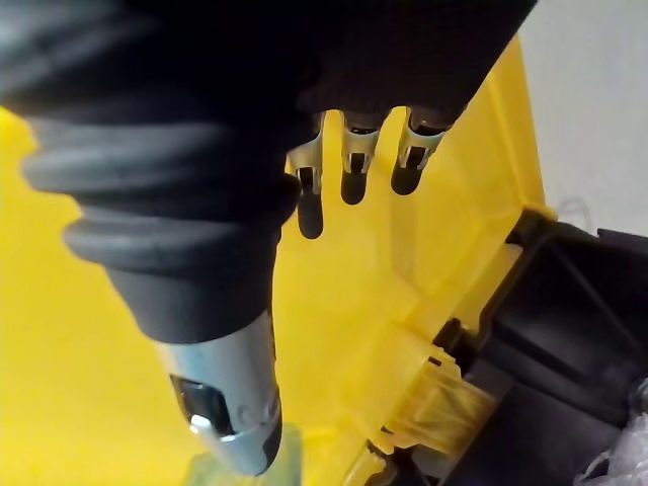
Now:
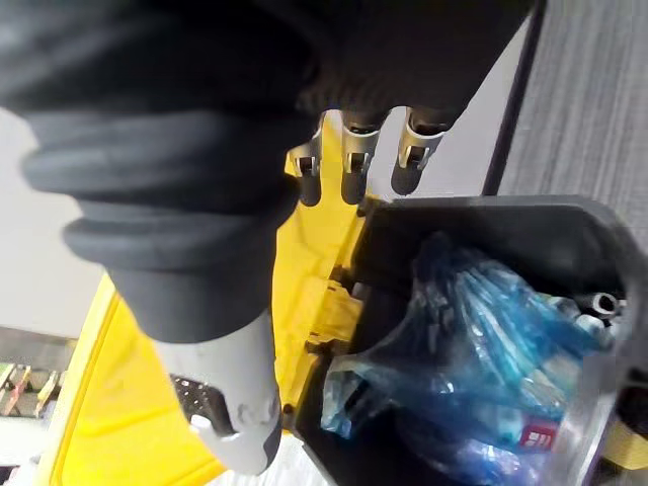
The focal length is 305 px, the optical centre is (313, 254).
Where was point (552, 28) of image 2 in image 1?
out of view
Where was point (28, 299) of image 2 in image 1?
out of view
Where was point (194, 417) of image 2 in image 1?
on the gripper
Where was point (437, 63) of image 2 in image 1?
on the gripper
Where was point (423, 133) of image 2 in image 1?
on the gripper
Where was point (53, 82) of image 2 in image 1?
on the gripper
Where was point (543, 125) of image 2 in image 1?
out of view
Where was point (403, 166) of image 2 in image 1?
on the gripper
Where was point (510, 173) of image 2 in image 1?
out of view
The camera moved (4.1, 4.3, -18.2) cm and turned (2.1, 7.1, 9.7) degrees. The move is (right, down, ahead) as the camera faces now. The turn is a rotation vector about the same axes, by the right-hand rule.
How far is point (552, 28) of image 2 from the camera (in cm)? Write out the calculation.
Same point in image 1: out of view, so can't triangulate
Estimated depth ≈ 70.7 cm
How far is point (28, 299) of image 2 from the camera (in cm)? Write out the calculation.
Same point in image 1: out of view, so can't triangulate
Estimated depth ≈ 27.4 cm
